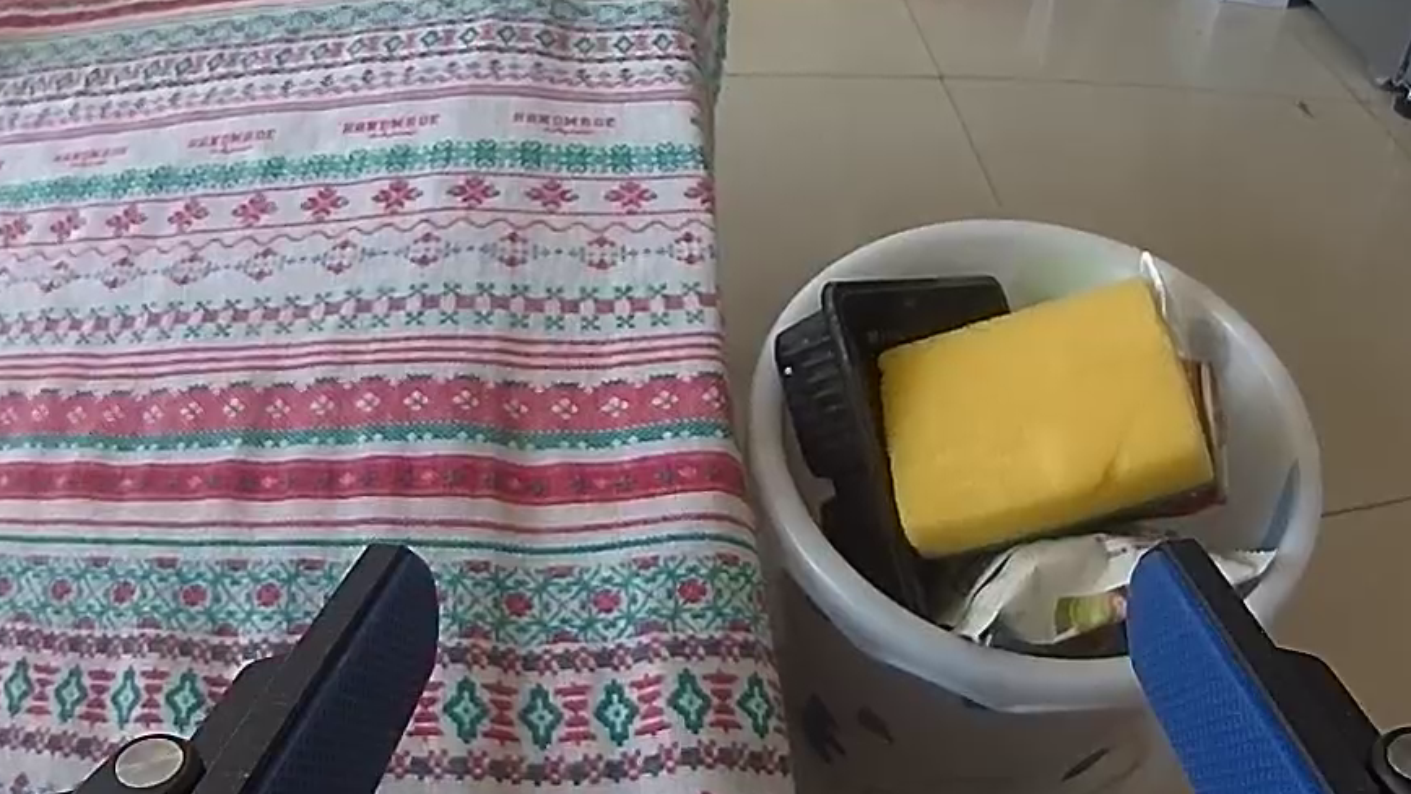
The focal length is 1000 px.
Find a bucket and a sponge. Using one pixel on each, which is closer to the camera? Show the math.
Bucket: at (963, 775), depth ≈ 32.2 cm
Sponge: at (1063, 415), depth ≈ 26.5 cm
Comparison: 26.5 < 32.2
Closer to the camera: sponge
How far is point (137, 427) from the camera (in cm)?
25.2
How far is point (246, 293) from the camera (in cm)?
29.9
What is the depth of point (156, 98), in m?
0.382
